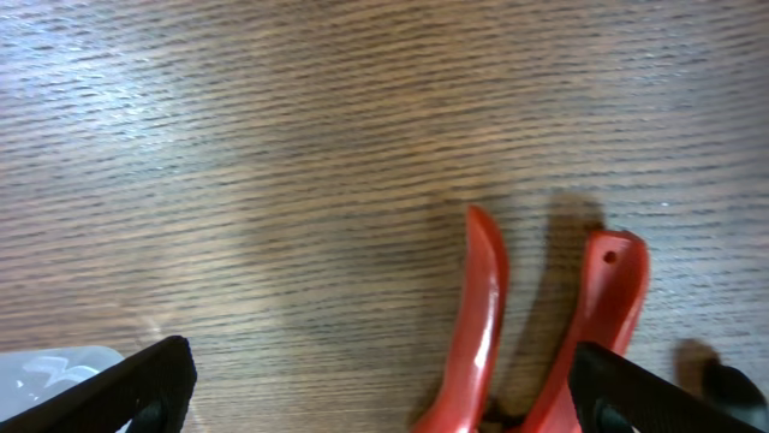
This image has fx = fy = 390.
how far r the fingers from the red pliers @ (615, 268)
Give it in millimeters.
65 mm

